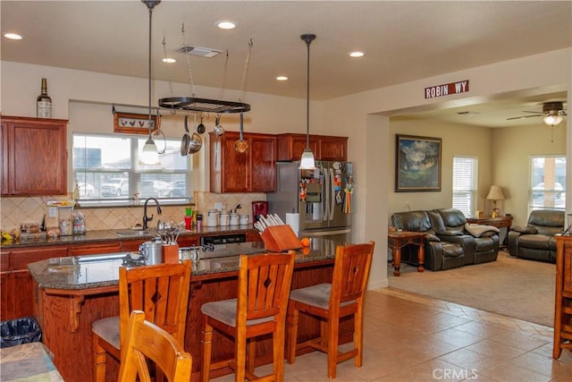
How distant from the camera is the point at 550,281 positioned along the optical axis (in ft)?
22.9

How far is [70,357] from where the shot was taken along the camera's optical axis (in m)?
2.84

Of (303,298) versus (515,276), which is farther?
(515,276)

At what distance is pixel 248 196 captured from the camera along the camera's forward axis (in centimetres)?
632

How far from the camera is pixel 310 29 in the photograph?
361 centimetres

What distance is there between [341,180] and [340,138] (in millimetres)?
604

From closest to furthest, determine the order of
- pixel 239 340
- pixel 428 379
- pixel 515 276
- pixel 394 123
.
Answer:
pixel 239 340 → pixel 428 379 → pixel 515 276 → pixel 394 123

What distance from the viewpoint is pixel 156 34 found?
375 cm

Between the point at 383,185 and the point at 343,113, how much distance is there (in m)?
1.16

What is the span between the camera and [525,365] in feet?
12.3

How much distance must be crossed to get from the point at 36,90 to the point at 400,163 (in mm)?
6079

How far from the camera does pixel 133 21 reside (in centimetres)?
347

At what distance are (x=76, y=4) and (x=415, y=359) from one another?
3.72 metres

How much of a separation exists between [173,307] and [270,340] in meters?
1.29

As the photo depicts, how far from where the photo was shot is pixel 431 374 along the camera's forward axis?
3545 millimetres

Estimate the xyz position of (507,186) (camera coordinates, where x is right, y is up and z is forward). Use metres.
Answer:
(4.89, 0.10, 10.28)

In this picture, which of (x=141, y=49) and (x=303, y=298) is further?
(x=141, y=49)

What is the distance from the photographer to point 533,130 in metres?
9.73

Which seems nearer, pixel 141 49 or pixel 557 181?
pixel 141 49

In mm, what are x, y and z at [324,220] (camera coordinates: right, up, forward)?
(503, -382, 6012)

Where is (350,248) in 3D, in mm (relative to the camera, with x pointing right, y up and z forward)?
(460, -406, 3301)

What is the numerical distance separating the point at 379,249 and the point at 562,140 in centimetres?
537

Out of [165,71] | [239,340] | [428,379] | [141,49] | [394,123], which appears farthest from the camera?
[394,123]
